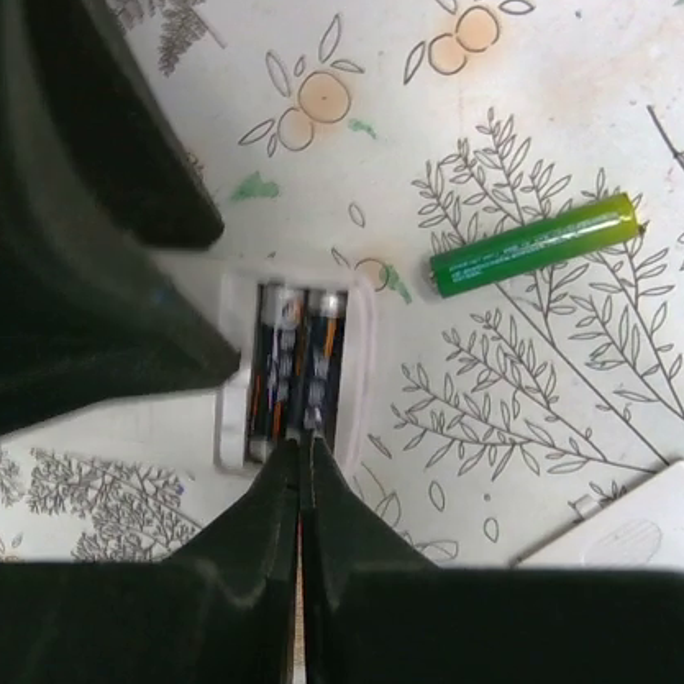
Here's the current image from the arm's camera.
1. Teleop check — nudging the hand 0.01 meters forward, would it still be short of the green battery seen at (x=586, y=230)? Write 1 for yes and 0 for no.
1
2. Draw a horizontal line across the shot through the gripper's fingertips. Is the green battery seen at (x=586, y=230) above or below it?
above
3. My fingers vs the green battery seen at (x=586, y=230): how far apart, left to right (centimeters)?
6 right
